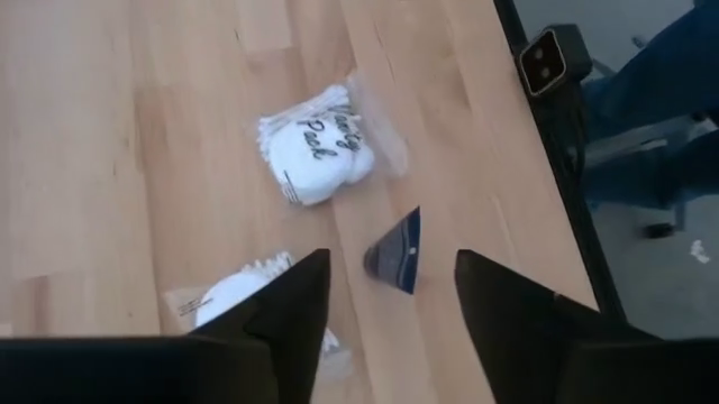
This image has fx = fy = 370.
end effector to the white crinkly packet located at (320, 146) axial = 17.3cm
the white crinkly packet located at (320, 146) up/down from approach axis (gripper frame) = 0.4cm up
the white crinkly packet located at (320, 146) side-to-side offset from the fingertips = 4.2cm left
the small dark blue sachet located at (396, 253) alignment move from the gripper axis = 0.9cm right; 4.3cm down
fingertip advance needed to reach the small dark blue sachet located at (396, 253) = 9.3cm
